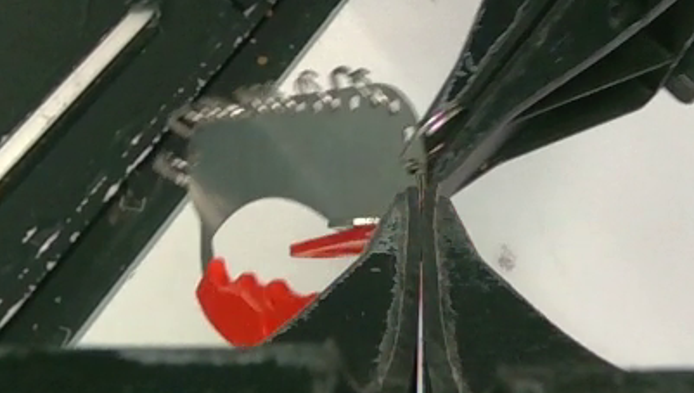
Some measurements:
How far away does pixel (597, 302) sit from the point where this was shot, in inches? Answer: 24.0 inches
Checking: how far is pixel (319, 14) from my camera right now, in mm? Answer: 501 millimeters
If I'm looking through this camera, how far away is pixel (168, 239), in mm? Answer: 445 millimeters
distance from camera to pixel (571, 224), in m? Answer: 0.600 meters
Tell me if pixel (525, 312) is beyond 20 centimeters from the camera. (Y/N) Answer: N
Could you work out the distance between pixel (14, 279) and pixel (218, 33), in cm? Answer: 17.7 centimeters
